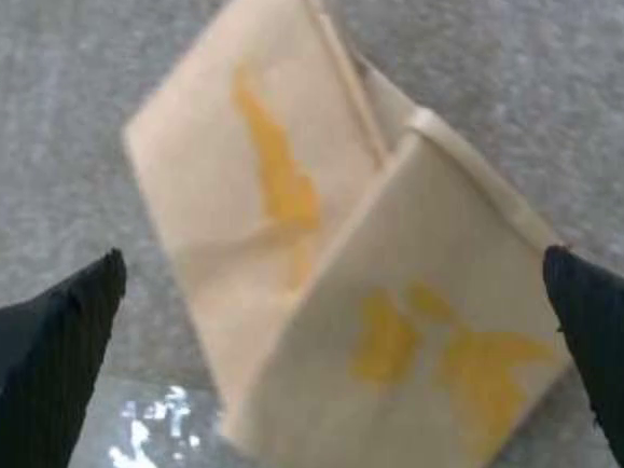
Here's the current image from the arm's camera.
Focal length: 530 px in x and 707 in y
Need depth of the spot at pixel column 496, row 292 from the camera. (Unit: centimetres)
14.6
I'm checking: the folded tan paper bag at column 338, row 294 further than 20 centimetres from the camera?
no
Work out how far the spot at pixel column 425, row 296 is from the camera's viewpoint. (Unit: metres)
0.144
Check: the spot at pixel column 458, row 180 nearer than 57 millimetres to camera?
no
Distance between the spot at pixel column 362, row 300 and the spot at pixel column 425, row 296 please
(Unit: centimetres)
1.7
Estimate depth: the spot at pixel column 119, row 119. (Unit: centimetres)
27.0
